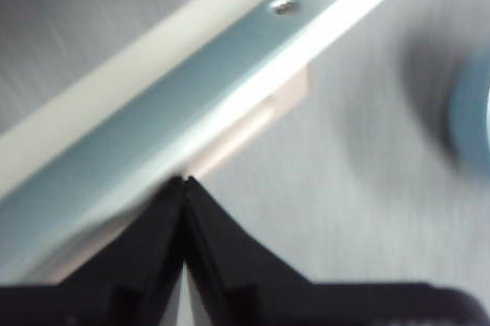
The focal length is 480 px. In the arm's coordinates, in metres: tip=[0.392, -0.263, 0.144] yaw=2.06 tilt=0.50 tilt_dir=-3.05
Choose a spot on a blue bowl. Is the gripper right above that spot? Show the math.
Blue bowl: at (472, 114)
Spot straight below the gripper: (132, 177)
Error right in the picture ~ 0.211 m
Error up in the picture ~ 0.035 m
Picture right, in the arm's axes = (cos(yaw), sin(yaw)) = (cos(2.06), sin(2.06)) = (-0.470, 0.883)
Picture up, in the arm's axes = (-sin(yaw), cos(yaw)) = (-0.883, -0.470)
Move = error right * picture right + error up * picture up = 0.211 * (-0.470, 0.883) + 0.035 * (-0.883, -0.470) = (-0.130, 0.170) m
New position = tip + move = (0.392, -0.263) + (-0.130, 0.170) = (0.262, -0.093) m
Distance to move = sqrt((-0.130)**2 + 0.170**2) = 0.214 m
Lined up (within 0.02 m)? 0.214 >= 0.02, so no
